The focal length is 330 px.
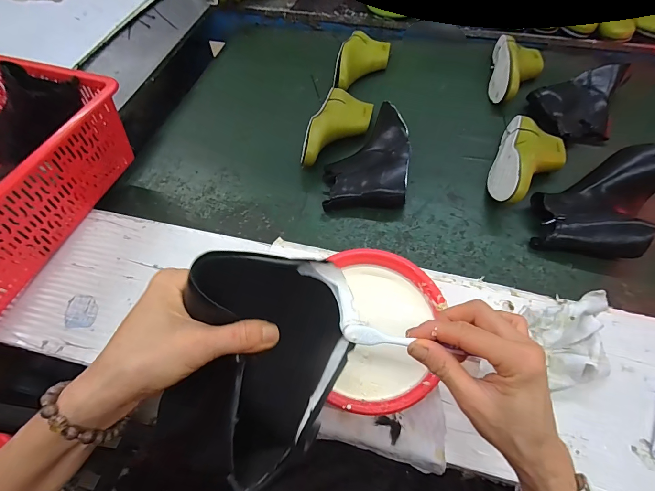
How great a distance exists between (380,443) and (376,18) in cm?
100.6

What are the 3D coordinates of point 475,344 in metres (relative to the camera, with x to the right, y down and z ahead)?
(0.116, 0.078, 0.259)

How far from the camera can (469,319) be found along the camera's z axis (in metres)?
0.278

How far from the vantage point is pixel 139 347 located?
0.217 m

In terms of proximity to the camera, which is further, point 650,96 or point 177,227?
point 650,96

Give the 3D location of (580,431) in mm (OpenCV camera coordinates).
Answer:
(303, 223, 398)

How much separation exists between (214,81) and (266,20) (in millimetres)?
329

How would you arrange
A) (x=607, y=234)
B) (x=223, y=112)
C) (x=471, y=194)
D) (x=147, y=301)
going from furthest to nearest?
(x=223, y=112) > (x=471, y=194) > (x=607, y=234) > (x=147, y=301)

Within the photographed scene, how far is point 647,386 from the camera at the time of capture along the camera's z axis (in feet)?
1.364

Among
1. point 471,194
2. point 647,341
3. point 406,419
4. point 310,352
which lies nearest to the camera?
point 310,352

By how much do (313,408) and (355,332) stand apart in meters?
0.064

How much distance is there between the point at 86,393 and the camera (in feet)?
0.685

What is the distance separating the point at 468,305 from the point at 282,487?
332mm

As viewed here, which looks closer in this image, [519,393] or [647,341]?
[519,393]

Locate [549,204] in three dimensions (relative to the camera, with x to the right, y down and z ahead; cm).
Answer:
(37.1, -6.8, 55.5)

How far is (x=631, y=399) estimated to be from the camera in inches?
16.03

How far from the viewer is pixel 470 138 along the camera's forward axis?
2.249ft

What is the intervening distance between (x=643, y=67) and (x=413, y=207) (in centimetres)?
74.8

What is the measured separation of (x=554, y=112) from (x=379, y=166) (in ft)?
1.291

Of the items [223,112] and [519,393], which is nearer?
[519,393]

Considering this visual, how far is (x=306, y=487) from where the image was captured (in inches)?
16.74

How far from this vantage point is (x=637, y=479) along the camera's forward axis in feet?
1.219

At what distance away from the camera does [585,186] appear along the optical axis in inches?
23.23
